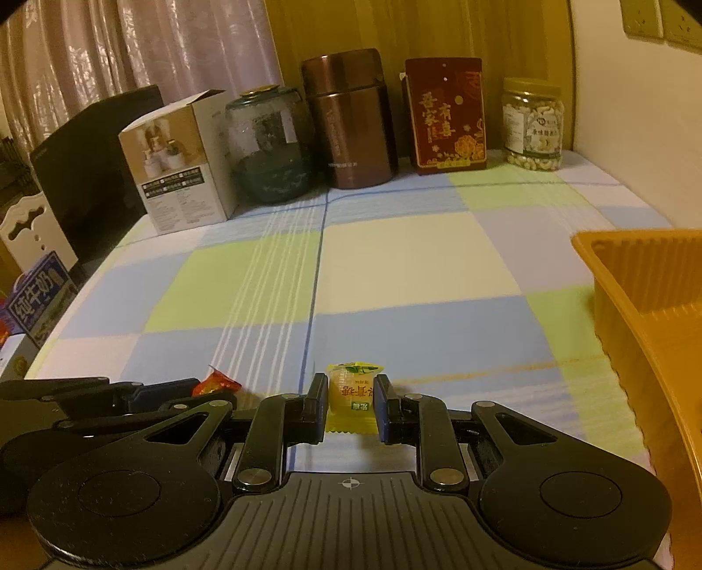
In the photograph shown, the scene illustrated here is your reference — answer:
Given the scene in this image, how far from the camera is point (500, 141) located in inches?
18.05

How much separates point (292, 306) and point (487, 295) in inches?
6.33

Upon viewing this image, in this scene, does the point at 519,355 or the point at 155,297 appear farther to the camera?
the point at 155,297

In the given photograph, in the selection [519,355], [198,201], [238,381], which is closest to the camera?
[519,355]

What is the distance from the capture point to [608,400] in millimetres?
152

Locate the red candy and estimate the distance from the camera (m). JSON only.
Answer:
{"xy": [216, 382], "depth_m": 0.198}

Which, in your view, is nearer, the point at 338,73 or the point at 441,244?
the point at 441,244

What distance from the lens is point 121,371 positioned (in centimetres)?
24.7

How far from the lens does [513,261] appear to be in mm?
266

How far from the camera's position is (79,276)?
0.70 metres

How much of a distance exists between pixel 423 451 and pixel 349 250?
27.3 cm

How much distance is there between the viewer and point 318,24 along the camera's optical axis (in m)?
0.35

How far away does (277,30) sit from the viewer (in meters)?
0.35

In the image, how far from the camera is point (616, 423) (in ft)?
0.46

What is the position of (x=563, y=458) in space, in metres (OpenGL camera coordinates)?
(0.048, -0.034, -0.056)

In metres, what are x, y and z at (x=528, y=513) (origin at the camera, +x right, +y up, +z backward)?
(0.032, -0.037, -0.043)

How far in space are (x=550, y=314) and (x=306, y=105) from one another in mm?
395

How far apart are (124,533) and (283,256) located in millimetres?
318

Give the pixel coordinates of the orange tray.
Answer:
[635,281]

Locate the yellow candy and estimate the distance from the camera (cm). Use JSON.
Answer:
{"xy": [352, 390], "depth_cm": 13.1}
